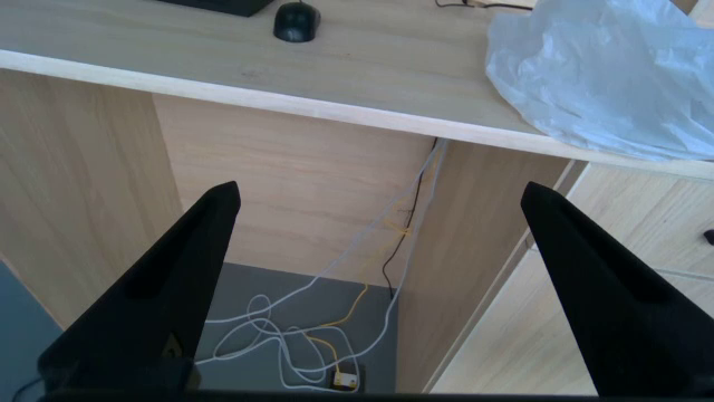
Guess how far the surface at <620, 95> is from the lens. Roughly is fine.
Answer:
About 33 centimetres.
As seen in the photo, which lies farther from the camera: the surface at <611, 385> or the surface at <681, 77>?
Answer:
The surface at <681, 77>.
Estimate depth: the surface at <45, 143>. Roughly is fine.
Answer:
About 63 centimetres.
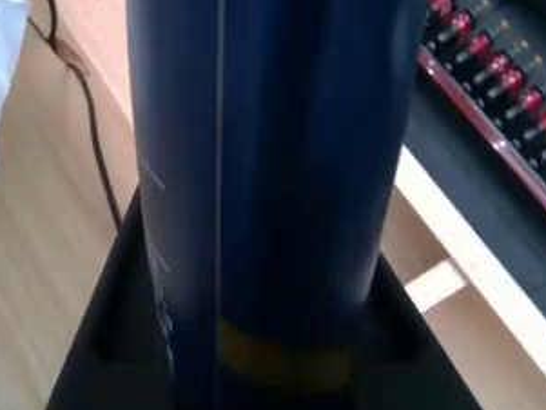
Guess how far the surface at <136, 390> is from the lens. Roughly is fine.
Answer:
About 7 centimetres.
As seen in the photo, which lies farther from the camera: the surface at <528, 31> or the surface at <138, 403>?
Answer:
The surface at <528, 31>.
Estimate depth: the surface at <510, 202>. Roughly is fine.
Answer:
About 194 centimetres.
